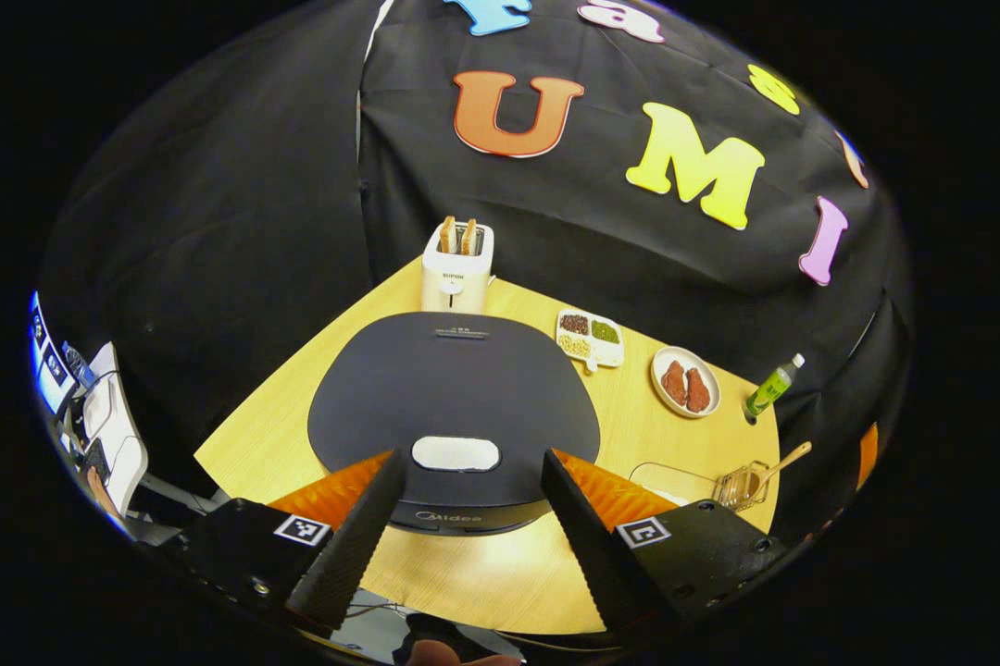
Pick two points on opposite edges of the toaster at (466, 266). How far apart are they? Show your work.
Real size ≈ 10.6 cm
Opposite edges: (423, 264), (490, 268)
Size in the image = √((490 - 423)² + (268 - 264)²) = 67 px
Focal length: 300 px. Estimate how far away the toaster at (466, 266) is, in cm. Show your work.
Distance = focal length × real size / size in the image = 300 × 10.6 / 67 = 47.5 cm
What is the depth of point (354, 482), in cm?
10.6
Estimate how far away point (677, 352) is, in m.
0.575
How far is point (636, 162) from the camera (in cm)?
48.7
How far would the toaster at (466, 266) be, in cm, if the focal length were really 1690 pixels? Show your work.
Distance = focal length × real size / size in the image = 1690 × 10.6 / 67 = 267.4 cm
